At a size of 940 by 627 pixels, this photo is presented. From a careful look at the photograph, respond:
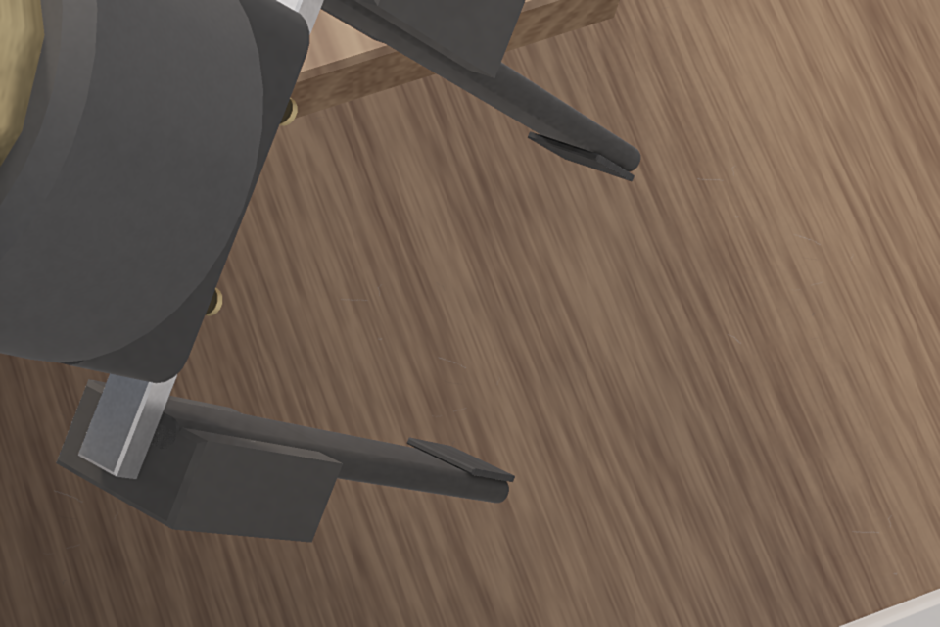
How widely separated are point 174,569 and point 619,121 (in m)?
0.49

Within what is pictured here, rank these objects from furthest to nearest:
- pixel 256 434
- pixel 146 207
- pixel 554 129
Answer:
pixel 554 129 → pixel 256 434 → pixel 146 207

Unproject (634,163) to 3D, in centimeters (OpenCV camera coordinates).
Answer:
(3.8, -3.5, 37.6)

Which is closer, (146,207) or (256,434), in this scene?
(146,207)

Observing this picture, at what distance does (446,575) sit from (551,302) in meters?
0.23

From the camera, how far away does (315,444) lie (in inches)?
12.42

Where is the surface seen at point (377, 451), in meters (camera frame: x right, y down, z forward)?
(-0.019, 0.029, 0.341)

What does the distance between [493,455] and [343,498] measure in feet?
0.39

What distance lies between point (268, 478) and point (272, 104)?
70mm

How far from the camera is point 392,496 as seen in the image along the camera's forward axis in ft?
3.98

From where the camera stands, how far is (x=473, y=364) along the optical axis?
1.25m

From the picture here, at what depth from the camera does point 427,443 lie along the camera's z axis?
1.231ft

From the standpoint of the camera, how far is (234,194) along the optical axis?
0.23 m

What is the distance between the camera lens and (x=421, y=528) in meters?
1.21

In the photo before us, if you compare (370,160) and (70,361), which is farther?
(370,160)

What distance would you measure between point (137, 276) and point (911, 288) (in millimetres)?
1134

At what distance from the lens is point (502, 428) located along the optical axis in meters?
1.23

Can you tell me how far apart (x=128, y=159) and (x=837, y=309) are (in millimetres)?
1118

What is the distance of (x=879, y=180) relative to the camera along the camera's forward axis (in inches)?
51.78

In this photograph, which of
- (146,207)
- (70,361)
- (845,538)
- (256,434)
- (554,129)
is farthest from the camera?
(845,538)

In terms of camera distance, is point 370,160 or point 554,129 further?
point 370,160

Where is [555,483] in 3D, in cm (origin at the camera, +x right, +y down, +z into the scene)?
(6.4, 12.7, 122.5)

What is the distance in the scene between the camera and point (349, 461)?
1.059ft
